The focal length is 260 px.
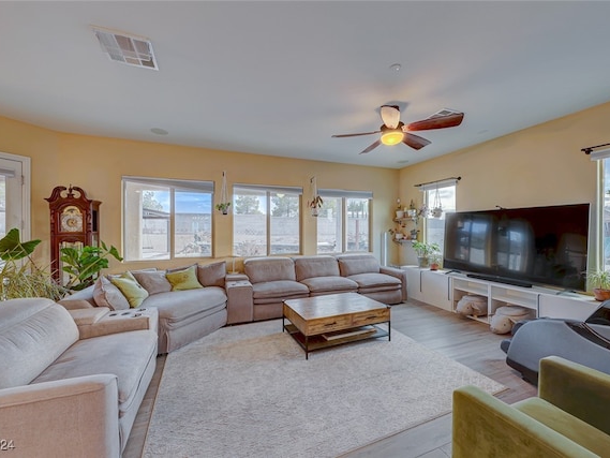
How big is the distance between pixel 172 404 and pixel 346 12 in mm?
3067

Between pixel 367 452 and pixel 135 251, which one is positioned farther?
pixel 135 251

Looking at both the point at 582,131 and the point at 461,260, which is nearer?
the point at 582,131

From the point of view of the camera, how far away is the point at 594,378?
138 cm

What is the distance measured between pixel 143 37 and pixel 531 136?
460 centimetres

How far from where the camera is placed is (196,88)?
2472 mm

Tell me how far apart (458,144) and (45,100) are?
5.54 m

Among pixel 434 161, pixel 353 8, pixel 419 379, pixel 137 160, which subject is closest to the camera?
pixel 353 8

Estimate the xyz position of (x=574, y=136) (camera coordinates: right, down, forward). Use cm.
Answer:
(324, -111, 319)

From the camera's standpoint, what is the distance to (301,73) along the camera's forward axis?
88.5 inches

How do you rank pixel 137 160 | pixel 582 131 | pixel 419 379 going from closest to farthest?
pixel 419 379
pixel 582 131
pixel 137 160

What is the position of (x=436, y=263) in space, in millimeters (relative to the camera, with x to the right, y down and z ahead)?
(2495, 653, 4933)

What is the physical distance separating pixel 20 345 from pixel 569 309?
4858mm

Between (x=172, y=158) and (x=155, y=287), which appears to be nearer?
(x=155, y=287)

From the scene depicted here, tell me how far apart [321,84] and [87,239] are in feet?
11.8

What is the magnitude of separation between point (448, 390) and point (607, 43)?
116 inches

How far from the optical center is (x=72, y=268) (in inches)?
131

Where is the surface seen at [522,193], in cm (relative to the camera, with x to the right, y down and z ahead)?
(306, -50, 370)

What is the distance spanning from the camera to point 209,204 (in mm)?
4497

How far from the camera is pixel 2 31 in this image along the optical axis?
1.70 metres

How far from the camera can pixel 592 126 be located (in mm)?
3035

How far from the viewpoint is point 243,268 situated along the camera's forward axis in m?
4.61

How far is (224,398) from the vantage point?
2078 mm
